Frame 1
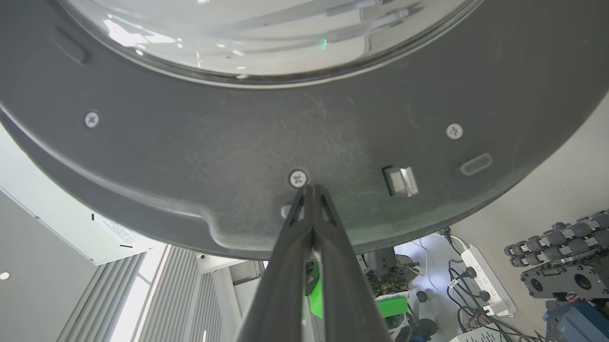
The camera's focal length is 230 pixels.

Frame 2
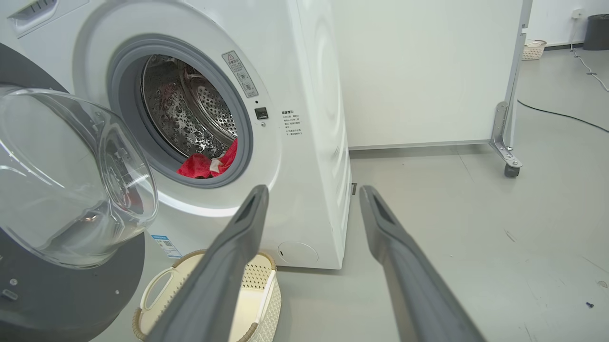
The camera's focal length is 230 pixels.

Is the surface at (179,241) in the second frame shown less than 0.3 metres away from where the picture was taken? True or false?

False.

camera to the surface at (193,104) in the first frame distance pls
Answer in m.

By my estimate, the surface at (193,104) in the first frame is 0.146 metres from the camera.

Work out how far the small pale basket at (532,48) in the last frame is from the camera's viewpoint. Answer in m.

The photo places the small pale basket at (532,48) in the last frame at a depth of 1.913 metres.

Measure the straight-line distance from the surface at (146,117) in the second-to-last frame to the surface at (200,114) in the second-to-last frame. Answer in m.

Going straight from the surface at (146,117) in the second-to-last frame to the surface at (200,114) in the second-to-last frame covers 0.033 metres.

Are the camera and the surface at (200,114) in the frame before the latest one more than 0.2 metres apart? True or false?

False.

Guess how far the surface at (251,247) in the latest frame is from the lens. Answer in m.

Measured from the camera, the surface at (251,247) in the latest frame is 0.090 metres away.

